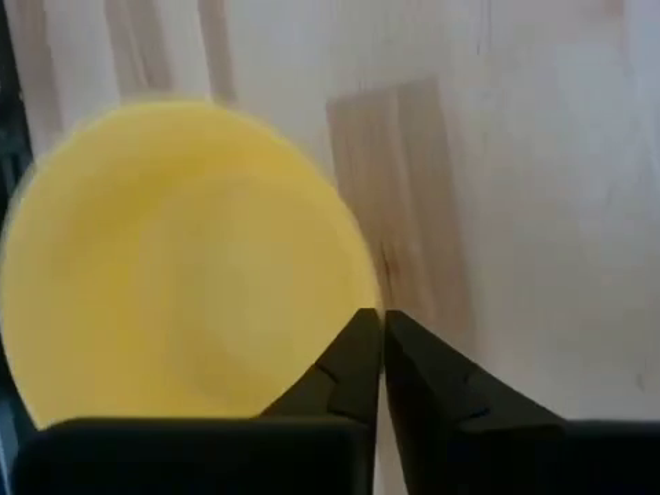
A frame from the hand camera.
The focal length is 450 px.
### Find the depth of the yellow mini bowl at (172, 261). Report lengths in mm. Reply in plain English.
The yellow mini bowl at (172, 261) is at a depth of 158 millimetres.

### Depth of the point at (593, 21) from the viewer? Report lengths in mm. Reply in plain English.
The picture puts the point at (593, 21) at a depth of 119 millimetres.

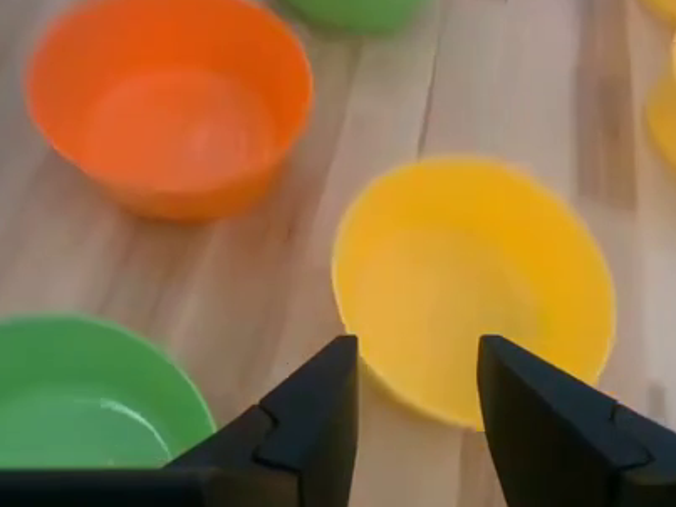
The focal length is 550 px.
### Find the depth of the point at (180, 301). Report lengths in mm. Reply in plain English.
The point at (180, 301) is at a depth of 248 millimetres.

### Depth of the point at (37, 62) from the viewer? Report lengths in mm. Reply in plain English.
The picture puts the point at (37, 62) at a depth of 242 millimetres.

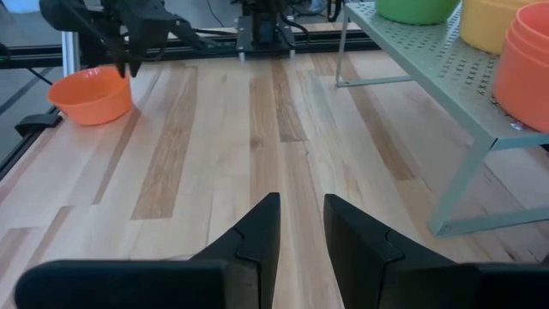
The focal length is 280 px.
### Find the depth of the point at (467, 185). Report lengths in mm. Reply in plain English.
The point at (467, 185) is at a depth of 223 millimetres.

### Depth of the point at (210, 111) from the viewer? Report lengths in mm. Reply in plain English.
The picture puts the point at (210, 111) at a depth of 455 millimetres.

